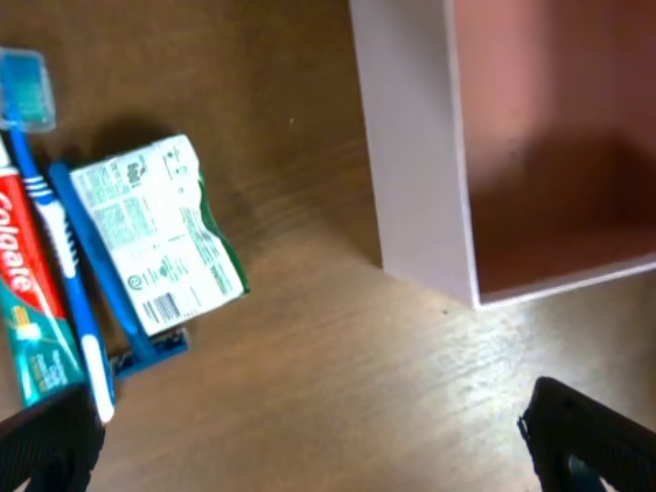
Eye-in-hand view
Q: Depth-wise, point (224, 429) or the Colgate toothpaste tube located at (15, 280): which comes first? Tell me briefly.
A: The Colgate toothpaste tube located at (15, 280).
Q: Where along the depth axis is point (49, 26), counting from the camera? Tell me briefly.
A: It's roughly 209 mm from the lens.
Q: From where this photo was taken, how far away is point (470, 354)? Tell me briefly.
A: It's about 306 mm away.
